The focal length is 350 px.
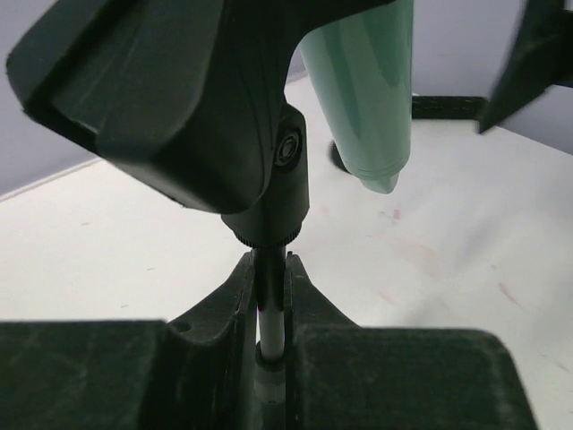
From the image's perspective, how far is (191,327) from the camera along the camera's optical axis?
74mm

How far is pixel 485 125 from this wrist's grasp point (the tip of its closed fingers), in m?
0.190

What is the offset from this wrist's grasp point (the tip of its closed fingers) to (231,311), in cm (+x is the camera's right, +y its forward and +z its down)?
(-0.8, -6.3, 0.4)

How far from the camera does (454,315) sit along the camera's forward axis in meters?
0.363

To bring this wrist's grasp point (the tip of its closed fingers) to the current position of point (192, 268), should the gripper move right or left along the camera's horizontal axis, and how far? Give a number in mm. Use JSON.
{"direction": "left", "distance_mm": 106}

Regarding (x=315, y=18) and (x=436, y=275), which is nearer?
(x=315, y=18)

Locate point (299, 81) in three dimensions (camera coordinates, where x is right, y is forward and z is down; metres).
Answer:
(0.023, 0.762, -0.301)

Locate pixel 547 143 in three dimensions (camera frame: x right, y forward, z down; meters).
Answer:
(0.462, 0.619, -0.135)

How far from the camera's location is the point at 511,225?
456 millimetres

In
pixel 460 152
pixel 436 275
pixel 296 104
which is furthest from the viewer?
pixel 296 104

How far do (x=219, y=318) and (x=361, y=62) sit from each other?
0.078m

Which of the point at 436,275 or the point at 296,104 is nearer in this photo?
the point at 436,275

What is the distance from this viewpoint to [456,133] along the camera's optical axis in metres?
0.616

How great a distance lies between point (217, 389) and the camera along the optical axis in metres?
0.060

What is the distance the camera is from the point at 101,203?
0.481 metres

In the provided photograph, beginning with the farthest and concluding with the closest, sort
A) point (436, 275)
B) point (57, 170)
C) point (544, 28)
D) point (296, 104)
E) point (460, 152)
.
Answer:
point (296, 104)
point (460, 152)
point (57, 170)
point (436, 275)
point (544, 28)

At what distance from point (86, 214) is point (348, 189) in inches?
14.24

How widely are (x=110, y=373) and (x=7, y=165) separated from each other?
0.593 metres

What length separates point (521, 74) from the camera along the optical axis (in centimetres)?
23.2

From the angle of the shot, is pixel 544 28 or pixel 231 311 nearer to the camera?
pixel 231 311

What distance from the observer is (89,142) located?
0.057 meters

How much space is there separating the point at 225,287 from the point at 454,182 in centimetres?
49.7

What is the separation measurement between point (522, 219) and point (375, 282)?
9.30 inches

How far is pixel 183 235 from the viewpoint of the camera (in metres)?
0.441

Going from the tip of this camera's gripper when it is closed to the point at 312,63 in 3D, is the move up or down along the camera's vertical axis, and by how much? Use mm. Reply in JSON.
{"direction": "up", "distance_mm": 65}

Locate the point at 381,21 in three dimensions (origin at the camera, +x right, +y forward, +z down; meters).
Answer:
(0.024, 0.089, -0.050)

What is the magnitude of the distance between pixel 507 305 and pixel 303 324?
0.381 metres
